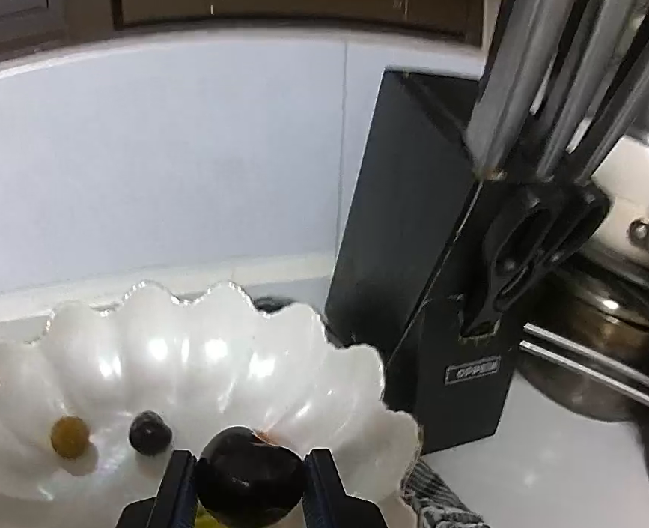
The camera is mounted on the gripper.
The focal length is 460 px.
hey which is further back, the spot at column 481, row 0 or the spot at column 642, row 287
A. the spot at column 481, row 0
B. the spot at column 642, row 287
A. the spot at column 481, row 0
Tell me the distance from the viewpoint to the spot at column 56, row 19.
A. 21.0 centimetres
B. 12.2 centimetres
C. 36.0 centimetres
C. 36.0 centimetres
what is distance of the spot at column 95, row 271 to the camera
A. 35.6 centimetres
B. 18.3 centimetres
C. 69.4 centimetres
D. 135.2 centimetres
A. 35.6 centimetres
Say which is more distant from the camera: the spot at column 123, row 231 or the spot at column 533, row 350.
A. the spot at column 533, row 350
B. the spot at column 123, row 231
B. the spot at column 123, row 231
What distance separates the spot at column 245, row 440 from the camera?
A. 4.4 centimetres
B. 2.7 centimetres
C. 11.2 centimetres
D. 7.0 centimetres
C. 11.2 centimetres
